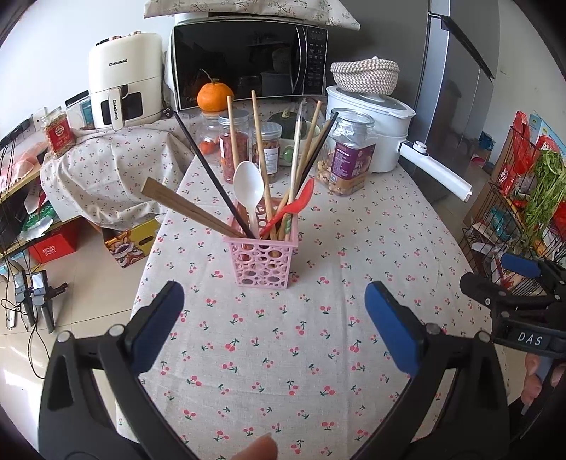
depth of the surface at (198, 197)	16.2 in
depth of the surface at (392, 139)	16.3 in
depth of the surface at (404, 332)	2.6 in
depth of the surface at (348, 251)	13.2 in
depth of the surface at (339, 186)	16.5 in
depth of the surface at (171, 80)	17.3 in
